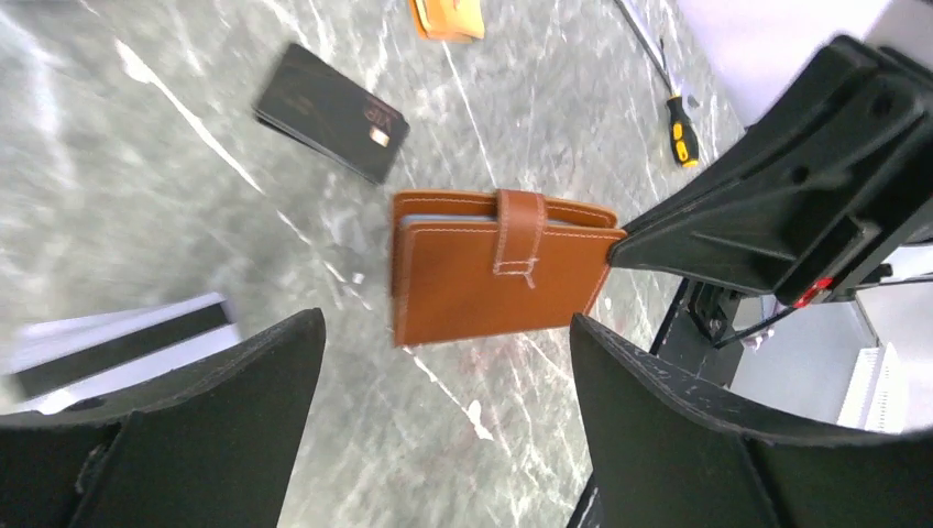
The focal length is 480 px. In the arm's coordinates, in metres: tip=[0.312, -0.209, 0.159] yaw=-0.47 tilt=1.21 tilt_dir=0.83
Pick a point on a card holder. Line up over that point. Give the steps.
Card holder: pixel (494, 277)
Where the gripper would land: (300, 347)
Offset right in the image: about 0.052 m
Offset up in the image: about 0.029 m
Image right, in the arm's axes = (cos(yaw), sin(yaw)) = (cos(-0.47), sin(-0.47)) = (0.892, -0.453)
Image up, in the arm's axes = (-sin(yaw), cos(yaw)) = (0.453, 0.892)
Move = offset right * image right + offset up * image up = 0.052 * (0.892, -0.453) + 0.029 * (0.453, 0.892) = (0.060, 0.002) m
Goal = tip + move = (0.312, -0.209) + (0.060, 0.002) = (0.372, -0.207) m
Length of the move = sqrt(0.060^2 + 0.002^2) = 0.060 m
Already lined up (within 0.02 m)? 0.060 >= 0.02, so no
